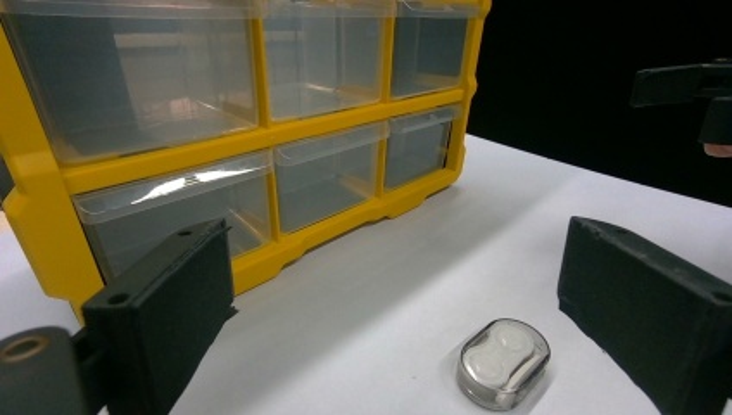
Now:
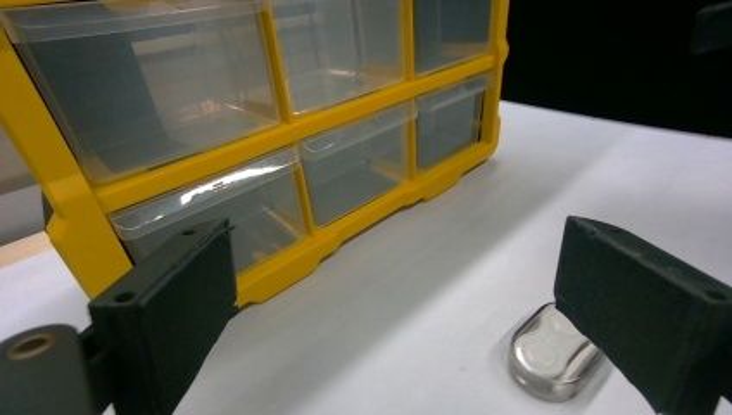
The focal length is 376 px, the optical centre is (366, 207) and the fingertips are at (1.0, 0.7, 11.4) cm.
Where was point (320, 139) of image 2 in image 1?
[295, 147]
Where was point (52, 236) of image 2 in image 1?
[9, 212]
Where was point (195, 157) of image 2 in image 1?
[170, 149]
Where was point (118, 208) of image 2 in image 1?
[83, 191]
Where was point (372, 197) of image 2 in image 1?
[339, 210]
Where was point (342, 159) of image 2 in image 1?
[313, 171]
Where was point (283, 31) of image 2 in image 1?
[270, 43]
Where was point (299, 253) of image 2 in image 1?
[262, 257]
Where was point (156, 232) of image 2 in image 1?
[119, 220]
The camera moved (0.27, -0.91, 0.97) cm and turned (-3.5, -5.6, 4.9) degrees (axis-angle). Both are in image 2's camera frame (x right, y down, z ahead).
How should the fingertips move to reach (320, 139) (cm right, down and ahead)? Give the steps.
Same point in image 1: (295, 147)
Lens distortion: small
Corrected for the turn = (295, 147) rotated by (3.5, 5.6, -4.9) degrees = (326, 129)
Shift in y = 129 − 139 = -10 px
Pixels from centre = 129 − 207 = -78 px
Depth = (focal length × move down − pixels from centre × move ahead) ÷ shift = (376 × (-0.91) − (-78) × 0.97) ÷ (-10) = (-342.16 − (-75.66)) ÷ (-10) = -266.5 ÷ (-10) = 26.6 cm
Right of the camera = (x − centre x) × depth ÷ focal length = (320 − 366) × 26.6 ÷ 376 = -3.3 cm
Down from the camera = (y − centre y) × depth ÷ focal length = (139 − 207) × 26.6 ÷ 376 = -4.8 cm
From the fingertips = (right, down, depth) − fingertips = (-3.3, -4.8, 26.6) − (1.0, 0.7, 11.4) = (-4.3, -5.5, 15.2) cm
Between the fingers? no
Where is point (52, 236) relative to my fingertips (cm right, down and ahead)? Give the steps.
Same point in image 1: (9, 212)
Lens distortion: small
Corrected for the turn = (9, 212) rotated by (3.5, 5.6, -4.9) degrees = (74, 216)
Shift in x = 74 − 52 = 22 px
Pixels from centre = 74 − 366 = -292 px
Depth = (focal length × move right − pixels from centre × move ahead) ÷ shift = (376 × 0.27 − (-292) × 0.97) ÷ 22 = (101.52 − (-283.24)) ÷ 22 = 384.76 ÷ 22 = 17.5 cm
Right of the camera ≈ -14.8 cm
Down from the camera ≈ 1.3 cm
From the fingertips = (right, down, depth) − fingertips = (-14.8, 1.3, 17.5) − (1.0, 0.7, 11.4) = (-15.8, 0.6, 6.1) cm
Between the fingers? no
